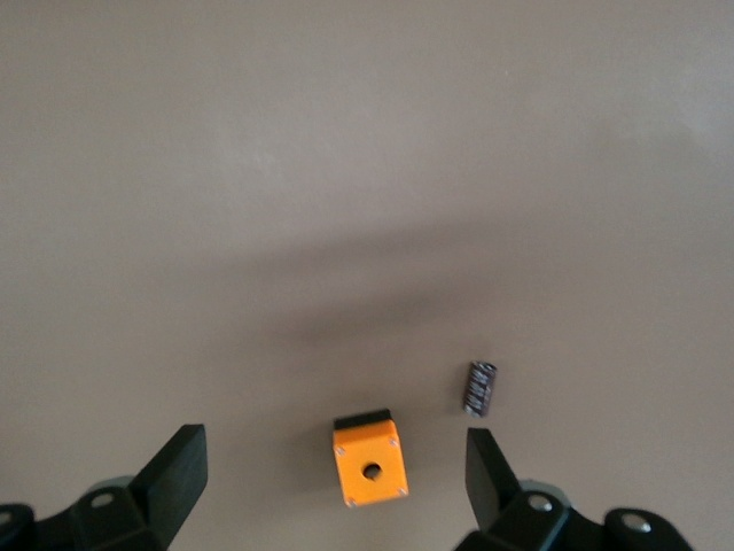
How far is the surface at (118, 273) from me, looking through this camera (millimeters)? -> 492 mm
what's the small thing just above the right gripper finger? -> It's a small dark cylinder with light markings on its side.
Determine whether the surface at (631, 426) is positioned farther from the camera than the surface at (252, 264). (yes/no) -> yes
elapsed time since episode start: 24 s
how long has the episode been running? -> 24 s
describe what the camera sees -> Two black gripper fingers reach in from the bottom corners, with an orange and black block with a round hole and a small dark cylinder on a plain beige-grey surface.
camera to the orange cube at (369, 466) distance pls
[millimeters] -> 505 mm
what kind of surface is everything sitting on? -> A plain, smooth beige-grey surface.
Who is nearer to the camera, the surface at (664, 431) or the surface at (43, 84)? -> the surface at (43, 84)
